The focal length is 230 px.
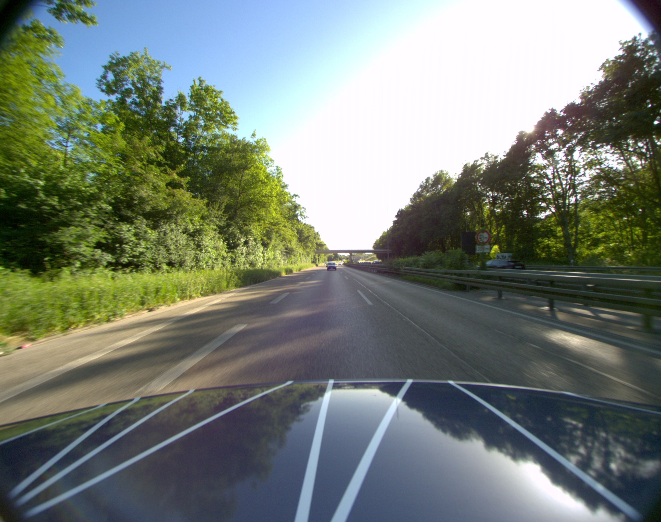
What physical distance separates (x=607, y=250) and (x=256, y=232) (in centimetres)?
4196

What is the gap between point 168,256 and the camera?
43.0 feet

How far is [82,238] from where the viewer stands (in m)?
8.87

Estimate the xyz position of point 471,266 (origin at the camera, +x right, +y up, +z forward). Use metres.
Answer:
(7.61, -0.14, 12.68)

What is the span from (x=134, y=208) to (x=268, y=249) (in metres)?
19.5

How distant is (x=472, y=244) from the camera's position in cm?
3872

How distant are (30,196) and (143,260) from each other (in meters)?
4.32

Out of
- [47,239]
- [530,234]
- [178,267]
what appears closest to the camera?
[47,239]

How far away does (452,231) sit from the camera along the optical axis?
4033 centimetres

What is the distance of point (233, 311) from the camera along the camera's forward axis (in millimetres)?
8255

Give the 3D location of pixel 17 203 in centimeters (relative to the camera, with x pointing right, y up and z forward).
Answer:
(-1257, 241, 929)

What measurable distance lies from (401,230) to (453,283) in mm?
54613

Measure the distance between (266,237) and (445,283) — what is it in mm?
23034

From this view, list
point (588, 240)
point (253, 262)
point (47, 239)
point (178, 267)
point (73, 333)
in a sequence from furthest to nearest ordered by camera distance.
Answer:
point (588, 240) → point (253, 262) → point (178, 267) → point (47, 239) → point (73, 333)

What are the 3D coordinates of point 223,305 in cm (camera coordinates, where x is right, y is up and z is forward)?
(-431, -168, 927)

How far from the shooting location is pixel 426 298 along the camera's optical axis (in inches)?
400

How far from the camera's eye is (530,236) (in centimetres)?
3072

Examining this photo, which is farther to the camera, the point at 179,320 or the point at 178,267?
the point at 178,267

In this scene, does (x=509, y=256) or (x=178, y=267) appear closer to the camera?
(x=178, y=267)

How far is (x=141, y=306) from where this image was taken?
7.74 meters

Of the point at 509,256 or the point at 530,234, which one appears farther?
the point at 530,234

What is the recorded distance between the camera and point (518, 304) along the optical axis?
837 cm

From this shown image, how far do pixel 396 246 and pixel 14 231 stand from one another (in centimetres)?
7552
